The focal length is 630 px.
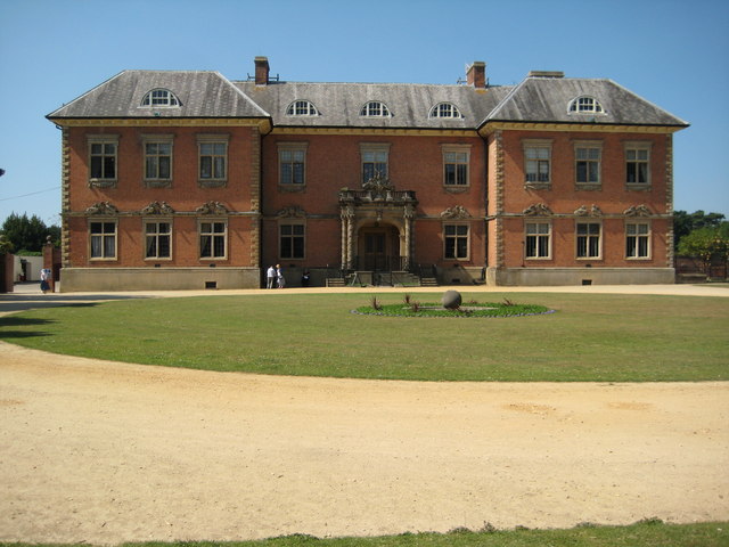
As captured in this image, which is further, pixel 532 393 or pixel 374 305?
pixel 374 305

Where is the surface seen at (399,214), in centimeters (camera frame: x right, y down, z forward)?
(226, -381, 4100)

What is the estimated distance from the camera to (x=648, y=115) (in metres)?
41.6

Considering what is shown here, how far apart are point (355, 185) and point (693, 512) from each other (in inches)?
1502

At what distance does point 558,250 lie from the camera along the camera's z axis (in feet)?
136

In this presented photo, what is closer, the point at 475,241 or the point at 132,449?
the point at 132,449

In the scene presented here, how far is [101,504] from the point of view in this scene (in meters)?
5.40

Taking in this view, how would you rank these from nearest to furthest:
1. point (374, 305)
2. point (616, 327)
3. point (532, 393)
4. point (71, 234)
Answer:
point (532, 393)
point (616, 327)
point (374, 305)
point (71, 234)

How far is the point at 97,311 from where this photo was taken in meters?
22.5

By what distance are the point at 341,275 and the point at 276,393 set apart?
31.9 metres

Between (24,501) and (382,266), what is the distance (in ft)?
125

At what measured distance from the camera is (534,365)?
11.6 meters

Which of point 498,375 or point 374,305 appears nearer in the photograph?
point 498,375

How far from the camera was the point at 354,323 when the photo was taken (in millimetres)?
18734

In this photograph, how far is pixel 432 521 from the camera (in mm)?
5176

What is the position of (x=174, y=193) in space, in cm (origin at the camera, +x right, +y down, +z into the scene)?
(-1182, -501, 3931)

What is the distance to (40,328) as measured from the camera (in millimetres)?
16969

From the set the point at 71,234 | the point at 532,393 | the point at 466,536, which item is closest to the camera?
the point at 466,536

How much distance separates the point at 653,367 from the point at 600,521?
6921 mm

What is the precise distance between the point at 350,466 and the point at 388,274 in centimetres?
3421

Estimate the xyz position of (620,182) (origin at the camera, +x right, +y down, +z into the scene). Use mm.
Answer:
(16828, -5959, 41500)

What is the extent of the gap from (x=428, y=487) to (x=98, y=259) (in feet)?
123

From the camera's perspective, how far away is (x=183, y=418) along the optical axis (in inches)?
312
